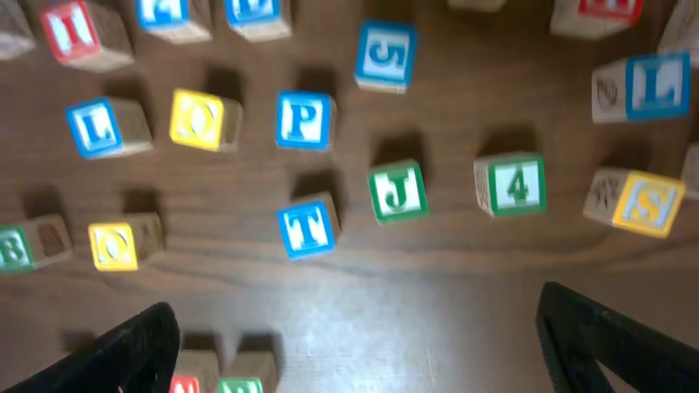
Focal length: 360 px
What's the grasp width for the yellow block at x=653, y=192? 3.0 cm
From this vantage point, how far off is the yellow block at x=653, y=192? 18.8 cm
Which is further off, the red-lettered cube at x=85, y=32 or the small wooden cube at x=35, y=240? the small wooden cube
